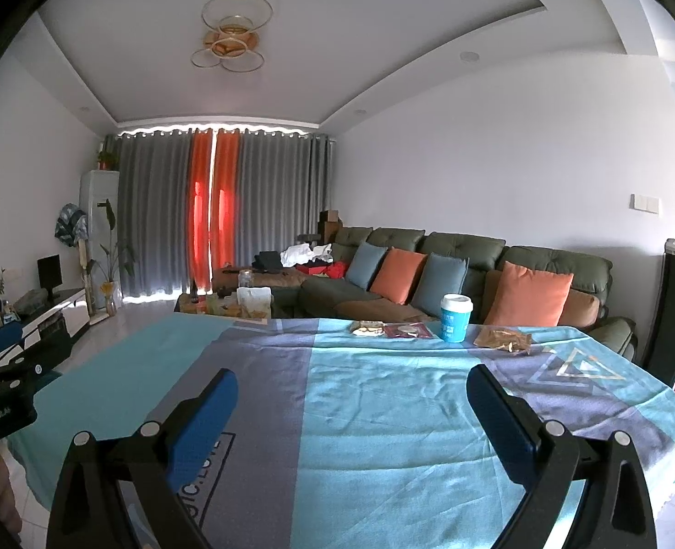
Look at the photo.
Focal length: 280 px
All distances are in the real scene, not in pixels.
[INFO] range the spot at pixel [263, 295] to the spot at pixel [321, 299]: 0.9m.
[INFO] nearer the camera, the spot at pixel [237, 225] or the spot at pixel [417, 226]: The spot at pixel [417, 226].
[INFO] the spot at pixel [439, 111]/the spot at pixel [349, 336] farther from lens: The spot at pixel [439, 111].
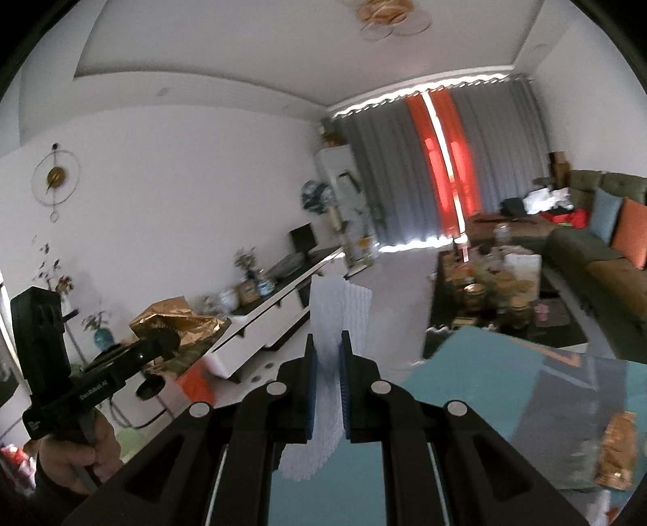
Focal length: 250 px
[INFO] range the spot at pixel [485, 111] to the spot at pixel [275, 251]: 3.4m.
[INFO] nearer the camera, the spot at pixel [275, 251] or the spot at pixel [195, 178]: The spot at pixel [195, 178].
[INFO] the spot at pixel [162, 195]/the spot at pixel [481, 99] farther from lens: The spot at pixel [481, 99].
